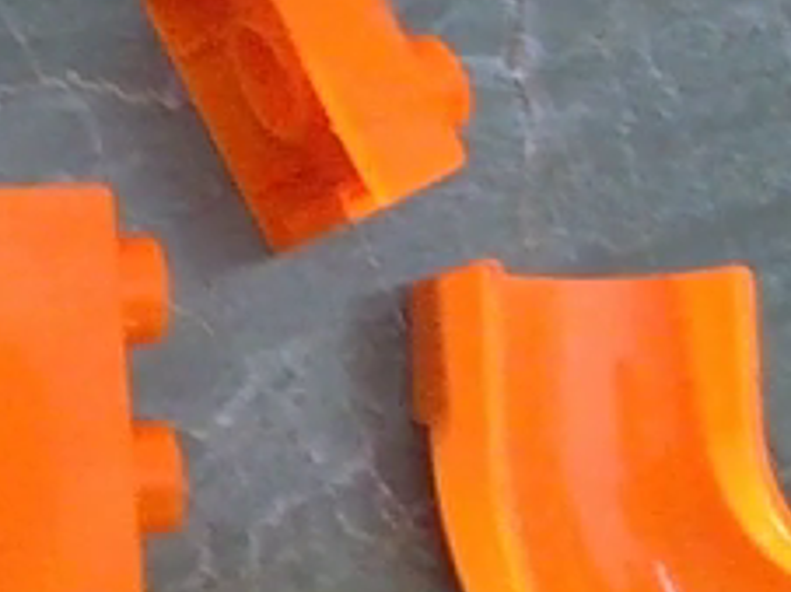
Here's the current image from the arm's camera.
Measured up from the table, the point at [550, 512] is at 0.6 inches.
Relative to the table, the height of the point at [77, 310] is 1.2 inches.
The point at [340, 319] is 0.0 inches above the table.
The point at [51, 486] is 1.2 inches above the table.
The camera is 5.5 inches above the table.
